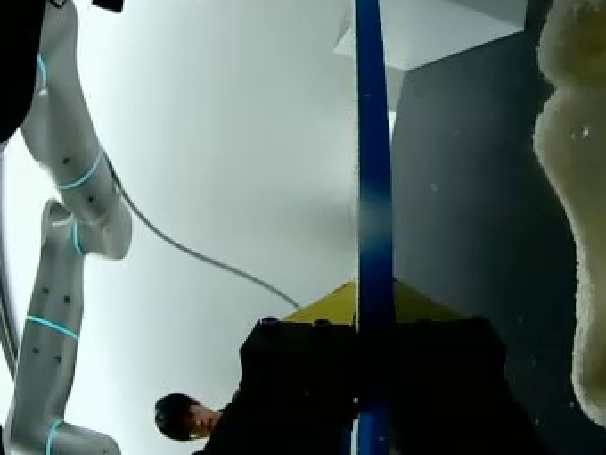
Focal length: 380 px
**Question:** How far is the spot at [523, 277] from where the picture was taken, in m? Format: JSON
**Answer:** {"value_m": 0.25}

**Question:** Determine whether the spot at [539, 257] is positioned at a distance of less than 0.4 meters from the camera. Format: JSON
**Answer:** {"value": true}

**Question:** Less than 0.6 meters from the camera: is that where the spot at [444, 231] is? Format: JSON
**Answer:** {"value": true}

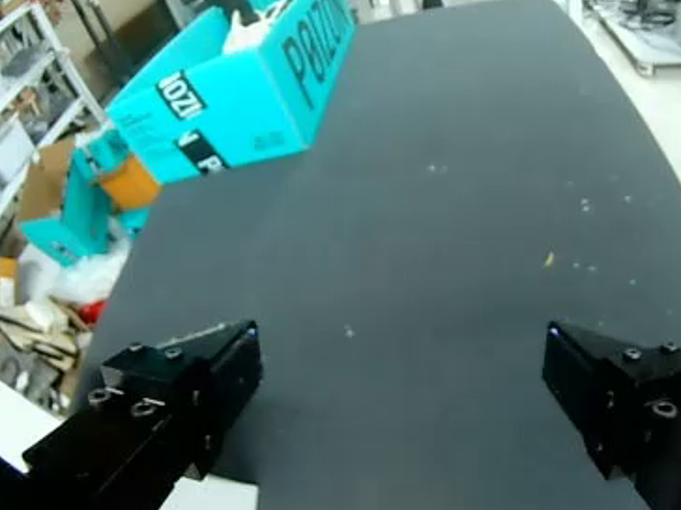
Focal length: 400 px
**Question:** How far is the shoebox at [242, 79] from where the picture was taken, in m? Format: JSON
**Answer:** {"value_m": 0.42}

**Question:** Determine whether the spot at [186, 275] is positioned at a distance of less than 0.29 meters from the camera. Format: JSON
**Answer:** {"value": false}

**Question:** Less than 0.1 meters from the camera: is that where the spot at [515, 245] is? Format: JSON
**Answer:** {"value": false}

